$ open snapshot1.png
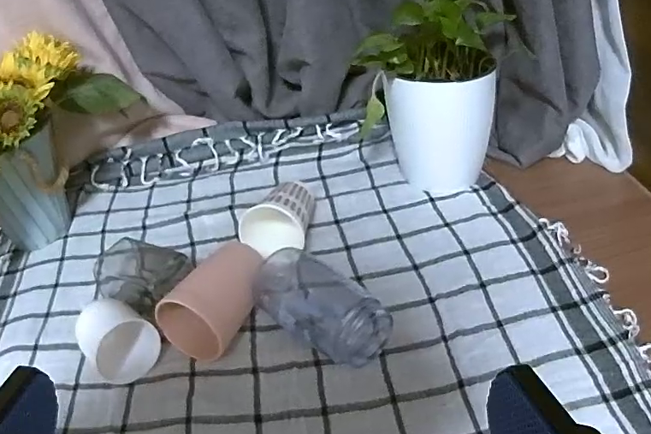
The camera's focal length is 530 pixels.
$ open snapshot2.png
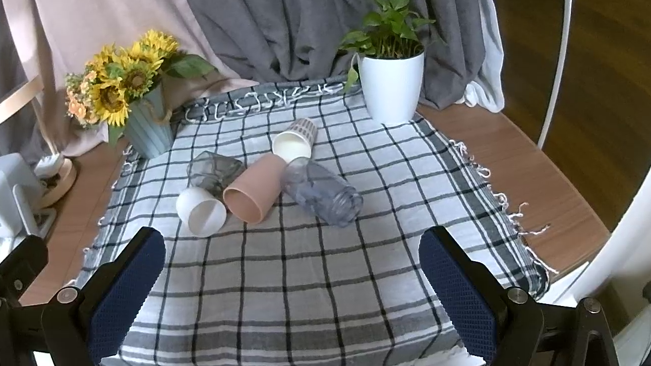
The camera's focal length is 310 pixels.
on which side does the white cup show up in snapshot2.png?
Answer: left
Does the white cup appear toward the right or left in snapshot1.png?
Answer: left
